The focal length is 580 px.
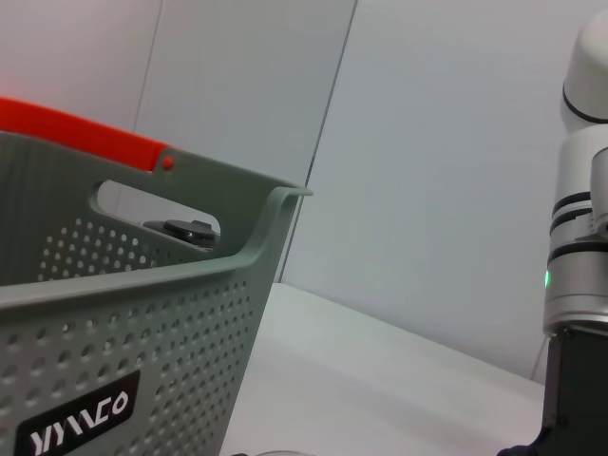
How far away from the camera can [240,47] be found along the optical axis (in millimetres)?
652

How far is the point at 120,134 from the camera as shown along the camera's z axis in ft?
1.390

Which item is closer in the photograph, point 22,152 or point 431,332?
point 22,152

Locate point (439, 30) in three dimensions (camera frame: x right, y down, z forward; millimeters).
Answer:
(194, -276, 802)

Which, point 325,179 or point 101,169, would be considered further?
point 325,179

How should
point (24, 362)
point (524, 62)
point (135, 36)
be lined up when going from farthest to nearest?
point (524, 62) > point (135, 36) > point (24, 362)

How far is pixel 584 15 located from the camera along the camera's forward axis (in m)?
0.743

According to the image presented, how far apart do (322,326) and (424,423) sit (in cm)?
22.7

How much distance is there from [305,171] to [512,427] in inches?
18.18

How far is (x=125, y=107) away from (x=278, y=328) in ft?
1.001

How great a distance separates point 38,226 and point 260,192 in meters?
0.180

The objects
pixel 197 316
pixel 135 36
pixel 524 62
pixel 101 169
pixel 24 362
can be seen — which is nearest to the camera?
pixel 24 362

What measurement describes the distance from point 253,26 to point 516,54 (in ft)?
1.175

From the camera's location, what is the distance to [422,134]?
822mm

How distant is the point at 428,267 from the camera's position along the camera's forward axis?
0.835m

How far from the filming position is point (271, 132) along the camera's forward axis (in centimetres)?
77.0

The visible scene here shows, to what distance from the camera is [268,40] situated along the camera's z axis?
696 mm

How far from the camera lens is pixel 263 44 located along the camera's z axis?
68.8 centimetres

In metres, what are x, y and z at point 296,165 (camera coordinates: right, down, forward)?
(-0.002, -0.098, 0.860)

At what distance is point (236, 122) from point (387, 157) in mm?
254

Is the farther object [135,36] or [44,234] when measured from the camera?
[135,36]

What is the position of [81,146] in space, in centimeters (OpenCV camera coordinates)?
(-16.0, -6.2, 43.1)

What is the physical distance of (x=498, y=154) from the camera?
792 millimetres
